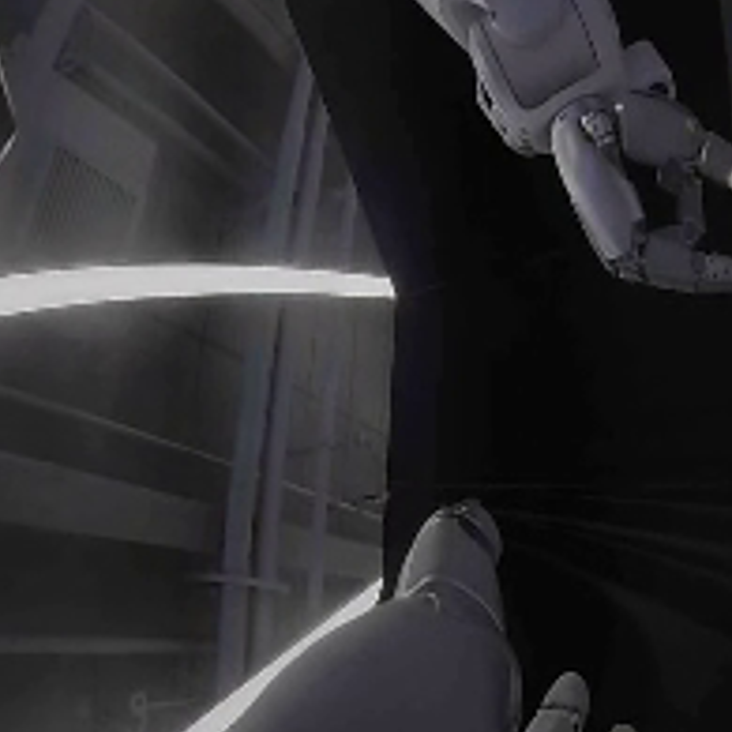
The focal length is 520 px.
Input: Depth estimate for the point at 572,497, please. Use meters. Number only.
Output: 1.10
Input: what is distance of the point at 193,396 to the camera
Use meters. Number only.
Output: 2.27
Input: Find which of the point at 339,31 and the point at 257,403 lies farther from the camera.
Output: point at 257,403
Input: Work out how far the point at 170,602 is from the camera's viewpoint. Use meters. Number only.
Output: 1.96
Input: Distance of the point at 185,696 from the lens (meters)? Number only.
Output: 1.92
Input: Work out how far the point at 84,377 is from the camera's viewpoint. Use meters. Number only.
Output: 1.90
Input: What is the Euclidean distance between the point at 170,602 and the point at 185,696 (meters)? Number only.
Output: 0.33
